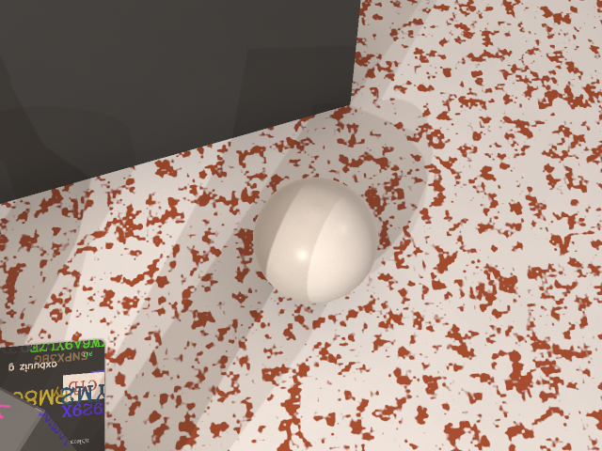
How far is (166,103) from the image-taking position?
0.447 meters

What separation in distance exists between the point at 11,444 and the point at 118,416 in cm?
18.1

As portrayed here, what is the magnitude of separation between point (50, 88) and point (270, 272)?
0.404 ft

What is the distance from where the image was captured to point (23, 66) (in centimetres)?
39.2

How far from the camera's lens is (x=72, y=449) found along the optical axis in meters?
0.284

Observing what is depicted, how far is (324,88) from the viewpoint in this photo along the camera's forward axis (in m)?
0.481

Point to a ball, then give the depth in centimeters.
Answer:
[315,240], 40.5 centimeters

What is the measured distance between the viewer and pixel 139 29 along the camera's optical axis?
1.302 ft

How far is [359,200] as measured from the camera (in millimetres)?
423

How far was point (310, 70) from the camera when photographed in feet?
1.521

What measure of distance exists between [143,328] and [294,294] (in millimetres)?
75

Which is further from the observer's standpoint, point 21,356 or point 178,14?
point 21,356

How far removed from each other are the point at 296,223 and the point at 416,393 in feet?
0.315

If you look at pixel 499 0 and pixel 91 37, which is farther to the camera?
pixel 499 0

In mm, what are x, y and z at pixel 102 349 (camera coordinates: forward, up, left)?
(437, -56, 91)

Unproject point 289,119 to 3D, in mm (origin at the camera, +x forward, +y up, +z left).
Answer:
(495, 55, 6)

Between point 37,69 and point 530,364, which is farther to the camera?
point 530,364

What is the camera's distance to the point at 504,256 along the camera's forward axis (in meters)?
0.462
